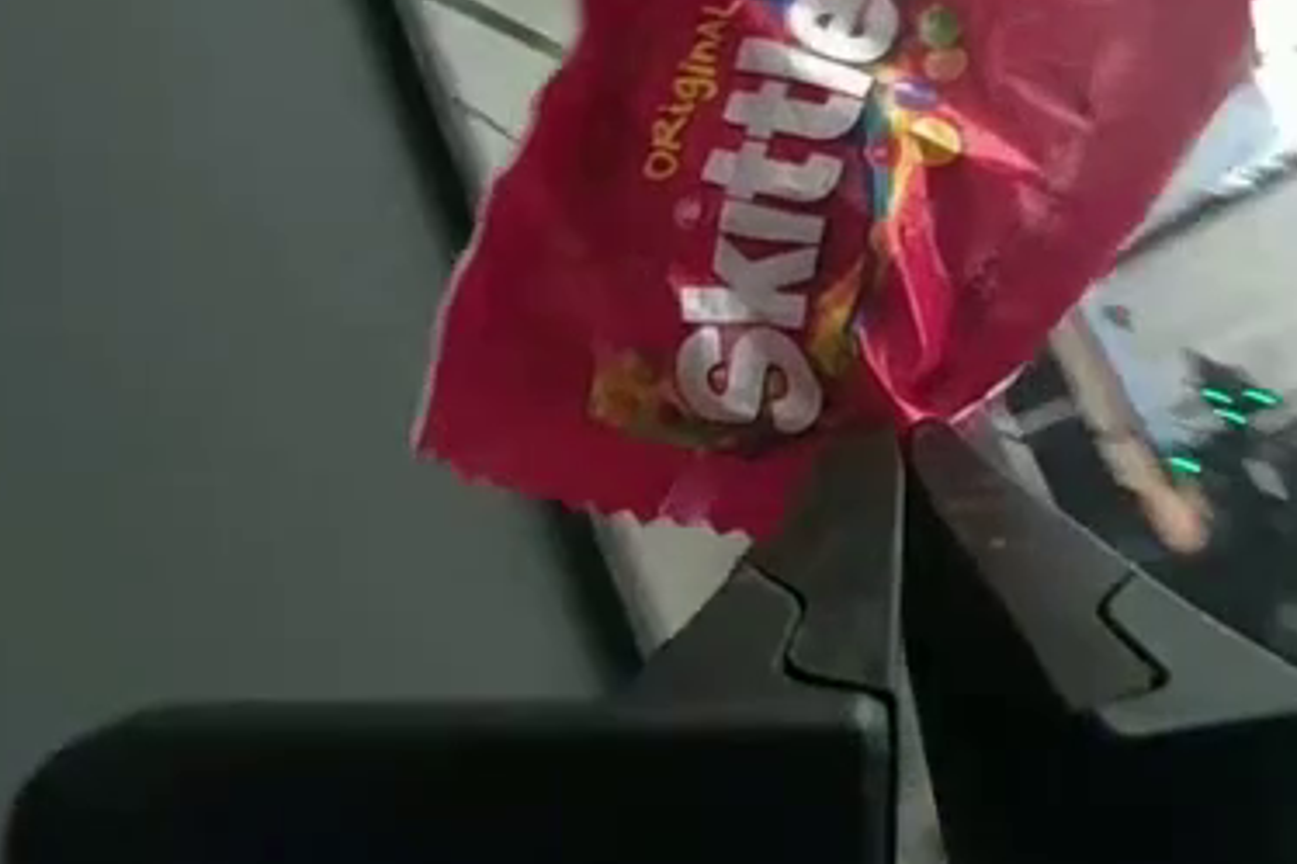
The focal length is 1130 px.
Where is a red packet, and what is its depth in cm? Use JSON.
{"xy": [868, 393], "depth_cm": 11.4}
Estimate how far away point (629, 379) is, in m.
0.12
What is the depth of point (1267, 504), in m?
2.81
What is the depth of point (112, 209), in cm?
37.9
